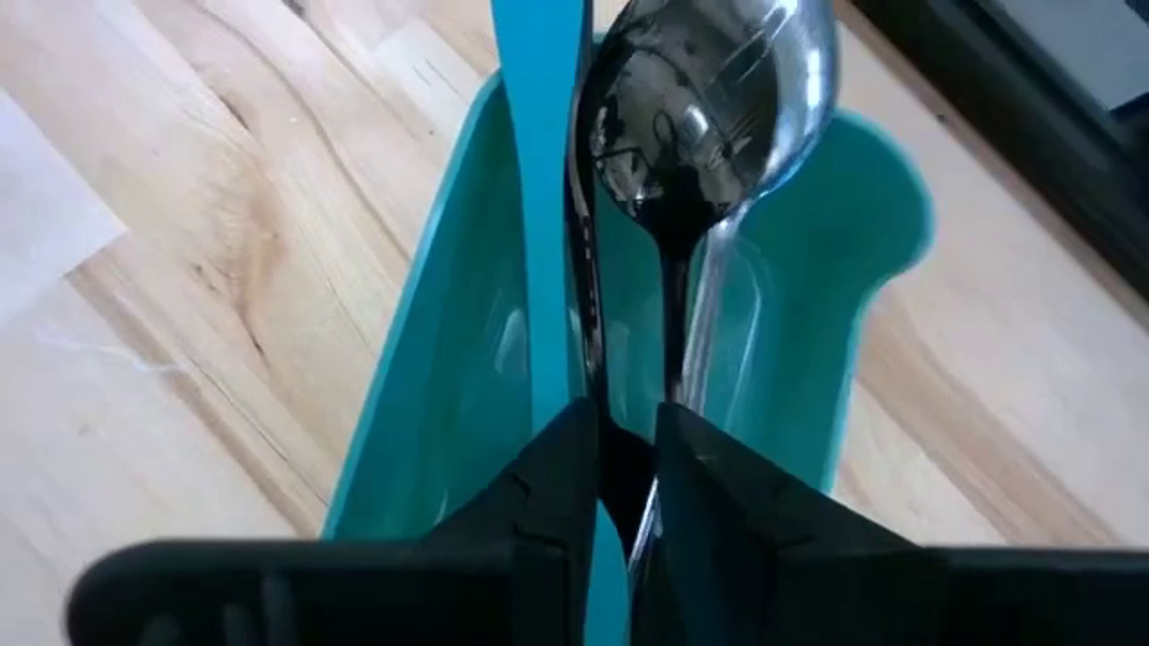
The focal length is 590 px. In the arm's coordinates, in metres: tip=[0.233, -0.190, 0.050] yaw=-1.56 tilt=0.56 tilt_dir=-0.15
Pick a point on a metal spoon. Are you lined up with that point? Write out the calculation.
Metal spoon: at (710, 110)
Spot straight below the gripper: (588, 430)
Error right in the image ~ 0.016 m
Error up in the image ~ 0.062 m
Image right, in the arm's axes = (cos(yaw), sin(yaw)) = (cos(-1.56), sin(-1.56)) = (0.011, -1.000)
Image up, in the arm's axes = (-sin(yaw), cos(yaw)) = (1.000, 0.011)
Move = error right * image right + error up * image up = 0.016 * (0.011, -1.000) + 0.062 * (1.000, 0.011) = (0.062, -0.015) m
Target = tip + move = (0.233, -0.190) + (0.062, -0.015) = (0.295, -0.205) m
Length of the move = sqrt(0.062**2 + (-0.015)**2) = 0.064 m
Lined up (within 0.02 m)? 0.064 >= 0.02, so no
